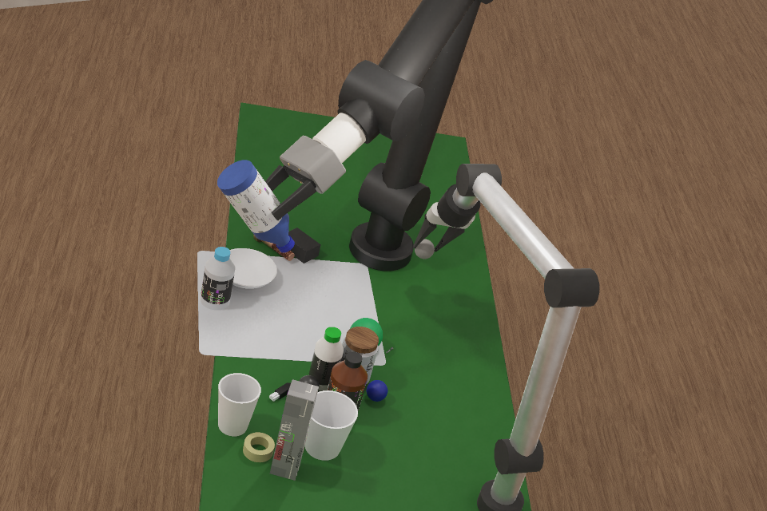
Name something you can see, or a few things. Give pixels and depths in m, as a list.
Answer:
- bottle [218, 280]: 2.323 m
- ball [425, 249]: 2.402 m

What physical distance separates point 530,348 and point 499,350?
134.0 centimetres

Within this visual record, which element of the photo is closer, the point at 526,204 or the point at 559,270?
the point at 559,270

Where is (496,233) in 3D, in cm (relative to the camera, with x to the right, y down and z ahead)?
(39.5, -7.7, 422.9)

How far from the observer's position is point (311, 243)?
2.54m

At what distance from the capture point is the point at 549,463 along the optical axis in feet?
11.12

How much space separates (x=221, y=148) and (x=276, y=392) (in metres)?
2.21

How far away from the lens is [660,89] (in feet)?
17.65

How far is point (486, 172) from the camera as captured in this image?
2170 millimetres

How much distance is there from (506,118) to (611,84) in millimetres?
697

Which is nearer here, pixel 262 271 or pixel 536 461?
pixel 536 461

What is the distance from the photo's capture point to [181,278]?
3690 mm

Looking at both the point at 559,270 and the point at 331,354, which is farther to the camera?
the point at 331,354

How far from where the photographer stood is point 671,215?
456.5 centimetres

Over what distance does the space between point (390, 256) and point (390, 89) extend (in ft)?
1.85

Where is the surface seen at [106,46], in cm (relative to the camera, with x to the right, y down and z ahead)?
(-107.2, -80.9, 468.3)

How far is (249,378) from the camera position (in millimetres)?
2109

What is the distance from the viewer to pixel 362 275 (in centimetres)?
255.2
